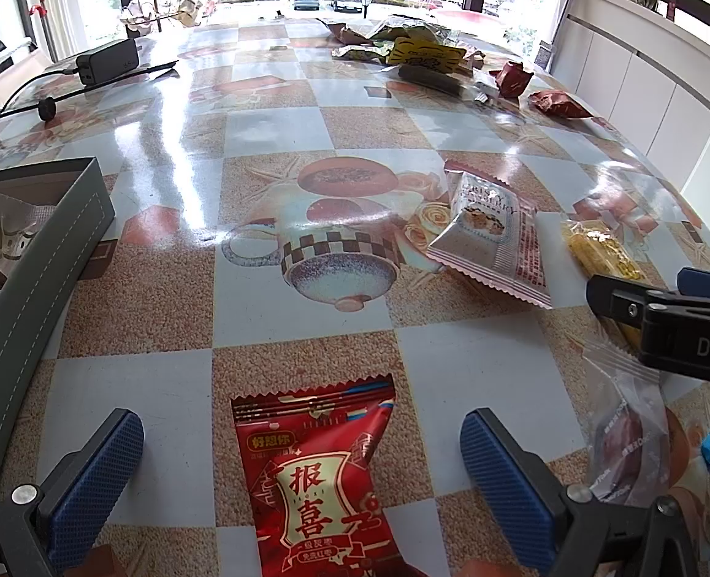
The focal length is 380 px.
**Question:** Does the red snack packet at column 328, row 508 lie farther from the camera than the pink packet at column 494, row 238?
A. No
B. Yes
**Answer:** A

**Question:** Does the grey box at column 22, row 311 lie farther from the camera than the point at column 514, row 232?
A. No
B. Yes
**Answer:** A

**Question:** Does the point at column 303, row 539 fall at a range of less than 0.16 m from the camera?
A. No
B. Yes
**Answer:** B

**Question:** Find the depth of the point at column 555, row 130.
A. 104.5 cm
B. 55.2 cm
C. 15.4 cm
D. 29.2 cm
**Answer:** D

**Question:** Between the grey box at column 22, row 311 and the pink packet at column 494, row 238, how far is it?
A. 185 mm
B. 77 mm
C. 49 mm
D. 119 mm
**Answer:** A

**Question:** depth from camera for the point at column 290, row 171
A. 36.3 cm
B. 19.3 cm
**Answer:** B

